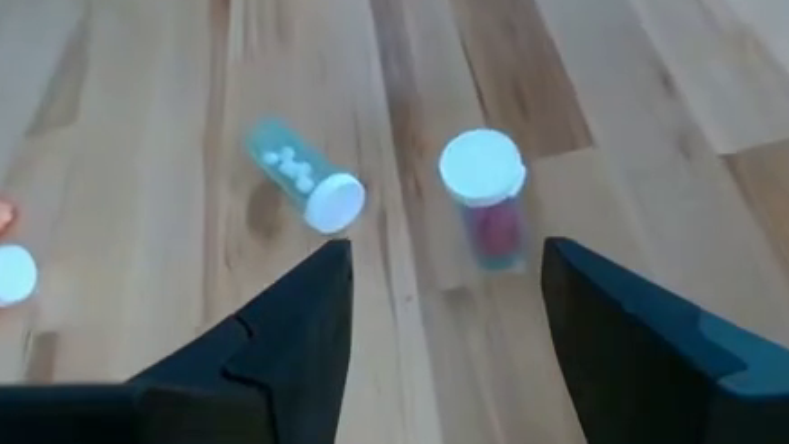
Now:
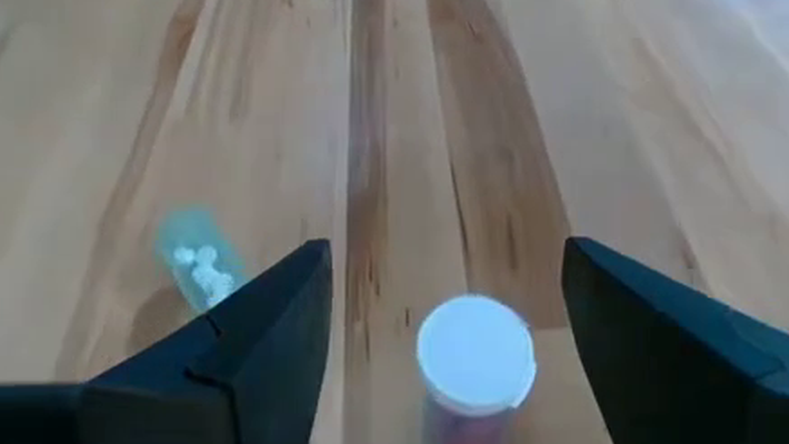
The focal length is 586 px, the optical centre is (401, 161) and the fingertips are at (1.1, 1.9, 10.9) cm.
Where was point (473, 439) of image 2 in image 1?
[501, 233]
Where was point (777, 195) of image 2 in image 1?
[745, 13]
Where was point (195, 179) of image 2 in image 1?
[264, 99]
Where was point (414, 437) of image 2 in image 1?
[462, 247]
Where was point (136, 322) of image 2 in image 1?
[249, 208]
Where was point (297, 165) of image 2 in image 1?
[339, 70]
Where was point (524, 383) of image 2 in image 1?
[518, 175]
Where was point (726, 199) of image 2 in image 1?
[700, 25]
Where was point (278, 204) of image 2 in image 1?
[332, 103]
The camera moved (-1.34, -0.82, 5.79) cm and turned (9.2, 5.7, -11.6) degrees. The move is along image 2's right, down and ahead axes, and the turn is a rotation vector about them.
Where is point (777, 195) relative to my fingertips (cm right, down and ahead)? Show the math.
Match in image 1: (745, 13)
Lens distortion: small
Without the rotation = (745, 13) rotated by (-9.2, -5.7, 11.6) degrees = (678, 175)
Disparity in x = 678 - 777 = -99 px
Pixels from centre = 678 - 401 = 277 px
Depth = (focal length * move right - pixels from centre * move ahead) / disparity = (586 * (-1.34) - 277 * 5.79) / (-99) = (-785.24 - 1603.83) / (-99) = -2389.07 / (-99) = 24.1 cm
Right of the camera = (x - centre x) * depth / focal length = (777 - 401) * 24.1 / 586 = 15.5 cm
Down from the camera = (y - centre y) * depth / focal length = (195 - 161) * 24.1 / 586 = 1.4 cm
From the fingertips = (right, down, depth) - fingertips = (15.5, 1.4, 24.1) - (1.1, 1.9, 10.9) = (14.4, -0.5, 13.2) cm
If I closed now, would that point be between the fingertips? no
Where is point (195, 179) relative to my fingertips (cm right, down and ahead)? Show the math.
Match in image 1: (264, 99)
Lens distortion: small, but the shift is too small to rely on once the turn is undone
Depth by eye: about 24.7 cm
Right of the camera = (x - centre x) * depth / focal length = (195 - 401) * 24.7 / 586 = -8.7 cm
Down from the camera = (y - centre y) * depth / focal length = (179 - 161) * 24.7 / 586 = 0.8 cm
From the fingertips = (right, down, depth) - fingertips = (-8.7, 0.8, 24.7) - (1.1, 1.9, 10.9) = (-9.8, -1.1, 13.8) cm
If I closed now, would that point be between the fingertips? no
